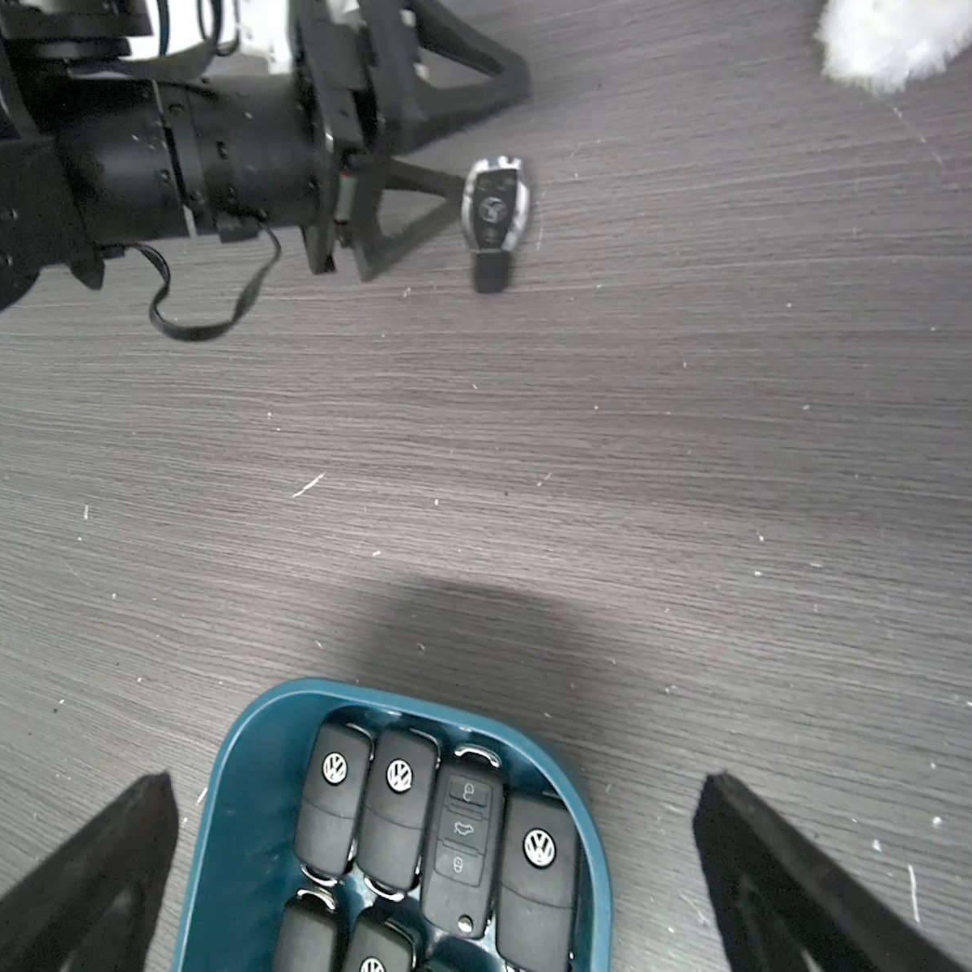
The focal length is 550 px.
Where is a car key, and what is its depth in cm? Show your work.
Pixel: (537, 888)
Opposite edges: (500, 881), (575, 886)
Apparent size = sqrt((575 - 500)**2 + (886 - 881)**2) = 75 px
True size ~ 3.1 cm
Distance from the camera = focal length * true size / apparent size = 550 * 3.1 / 75 = 22.7 cm
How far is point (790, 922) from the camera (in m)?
0.07
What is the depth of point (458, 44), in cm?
22.7
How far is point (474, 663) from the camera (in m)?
0.27
